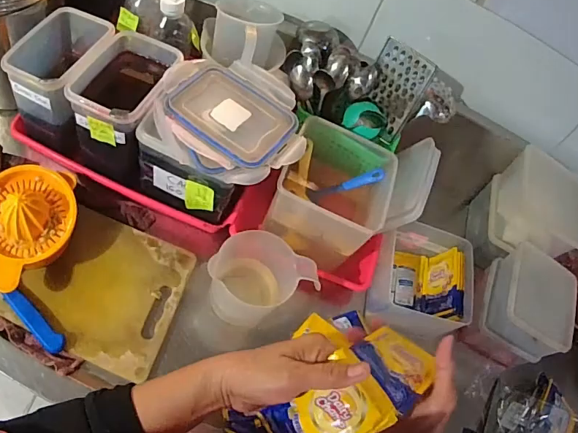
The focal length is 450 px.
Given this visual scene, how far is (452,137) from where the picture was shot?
0.919m

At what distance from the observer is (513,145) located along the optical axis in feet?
2.229

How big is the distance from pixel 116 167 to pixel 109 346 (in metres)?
0.231

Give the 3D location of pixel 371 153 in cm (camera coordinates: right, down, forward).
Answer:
(11.5, -8.6, 61.5)

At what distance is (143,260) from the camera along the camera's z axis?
56.9cm

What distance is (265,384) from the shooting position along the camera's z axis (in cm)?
31.0

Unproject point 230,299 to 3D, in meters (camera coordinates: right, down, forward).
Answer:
(-0.070, 0.103, 0.546)

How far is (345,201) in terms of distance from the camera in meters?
0.667

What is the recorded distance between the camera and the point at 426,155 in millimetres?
631

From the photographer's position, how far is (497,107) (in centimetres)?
69.7

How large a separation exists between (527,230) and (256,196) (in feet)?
1.430

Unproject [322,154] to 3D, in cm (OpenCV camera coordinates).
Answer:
(4.7, -8.5, 62.4)

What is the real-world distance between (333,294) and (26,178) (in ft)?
1.517

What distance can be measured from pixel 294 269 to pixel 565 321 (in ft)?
1.401

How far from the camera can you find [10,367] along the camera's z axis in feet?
1.460

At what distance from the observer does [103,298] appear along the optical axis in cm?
53.1

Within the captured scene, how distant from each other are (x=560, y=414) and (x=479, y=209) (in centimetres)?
39.0
